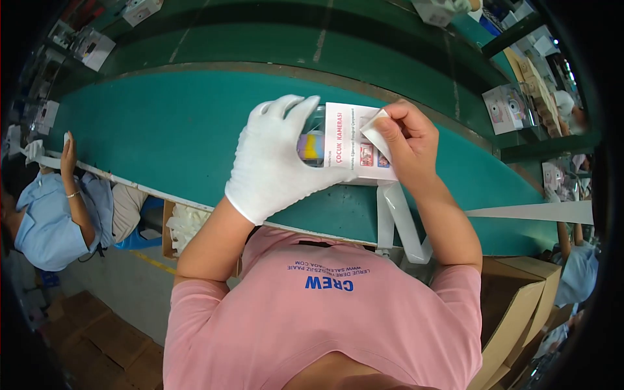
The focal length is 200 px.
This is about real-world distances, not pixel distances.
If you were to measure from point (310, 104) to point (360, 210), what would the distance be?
0.24 m

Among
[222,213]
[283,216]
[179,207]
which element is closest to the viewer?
[222,213]

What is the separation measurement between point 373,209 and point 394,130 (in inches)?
8.88

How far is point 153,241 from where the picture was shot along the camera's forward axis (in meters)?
0.81

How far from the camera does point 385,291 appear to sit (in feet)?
0.71

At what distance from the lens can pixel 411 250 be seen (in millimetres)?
335

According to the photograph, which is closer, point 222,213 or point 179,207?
point 222,213

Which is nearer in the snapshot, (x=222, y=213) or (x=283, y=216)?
(x=222, y=213)

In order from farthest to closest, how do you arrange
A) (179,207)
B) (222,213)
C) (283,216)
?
(179,207) > (283,216) > (222,213)

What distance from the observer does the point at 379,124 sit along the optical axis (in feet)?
0.60

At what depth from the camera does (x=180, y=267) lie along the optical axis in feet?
0.88

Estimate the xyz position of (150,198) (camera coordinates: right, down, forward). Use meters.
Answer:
(-0.662, 0.032, 0.674)

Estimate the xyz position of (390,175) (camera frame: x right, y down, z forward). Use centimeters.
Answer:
(11.1, -2.0, 23.6)

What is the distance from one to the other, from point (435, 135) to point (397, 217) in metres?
0.18

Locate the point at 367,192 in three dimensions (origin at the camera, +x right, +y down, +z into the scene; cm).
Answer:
(12.7, 0.2, 38.1)

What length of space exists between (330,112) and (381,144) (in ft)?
0.25

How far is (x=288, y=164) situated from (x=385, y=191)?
186mm

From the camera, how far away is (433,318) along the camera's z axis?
6.68 inches

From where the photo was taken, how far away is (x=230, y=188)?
221 mm

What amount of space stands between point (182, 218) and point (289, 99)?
0.77 metres

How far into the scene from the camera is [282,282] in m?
0.23

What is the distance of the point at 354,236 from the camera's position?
0.38 meters
